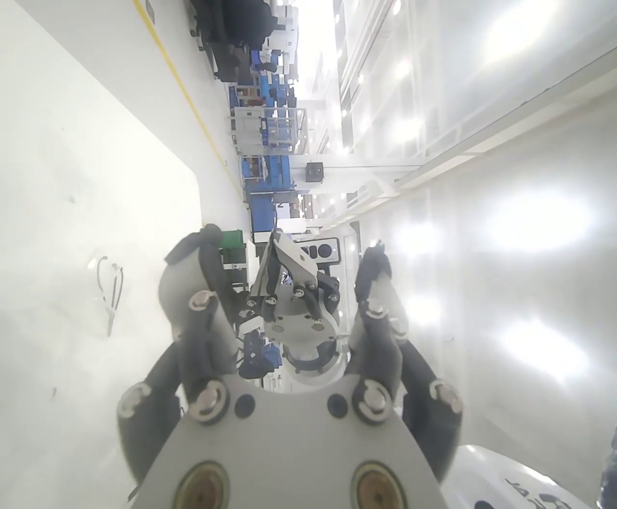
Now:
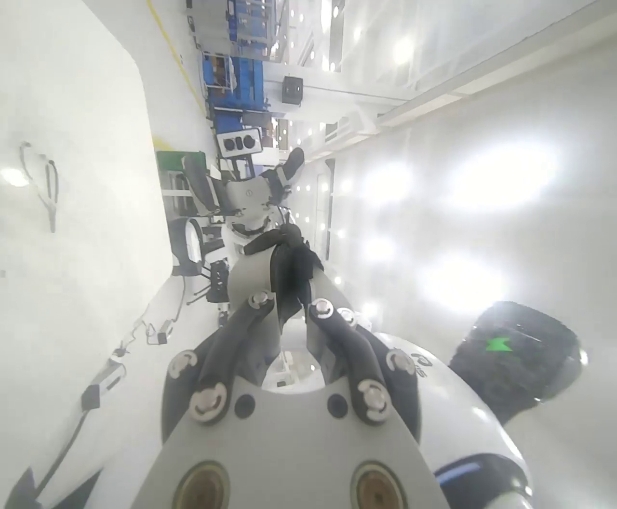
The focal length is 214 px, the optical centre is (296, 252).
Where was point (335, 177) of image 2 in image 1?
[362, 237]
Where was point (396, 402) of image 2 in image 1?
on the gripper
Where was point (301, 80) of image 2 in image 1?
[321, 163]
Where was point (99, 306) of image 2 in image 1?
hidden
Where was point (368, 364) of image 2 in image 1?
on the gripper
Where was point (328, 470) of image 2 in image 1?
on the gripper
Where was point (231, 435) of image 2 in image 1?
on the gripper
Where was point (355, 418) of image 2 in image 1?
on the gripper
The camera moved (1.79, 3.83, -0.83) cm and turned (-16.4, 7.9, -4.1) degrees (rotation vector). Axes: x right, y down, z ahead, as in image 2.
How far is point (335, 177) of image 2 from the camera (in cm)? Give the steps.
Same point in image 1: (362, 237)
Lens distortion: small
Without the rotation = (362, 237) rotated by (16.4, -7.9, 4.1) degrees = (337, 178)
Parallax in x = 337 - 335 = 2 px, too small to triangulate
Depth by eye: about 596.1 cm
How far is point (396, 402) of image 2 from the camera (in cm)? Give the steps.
Same point in image 1: it moves with the camera, so can't triangulate
Depth by eye: about 6.6 cm
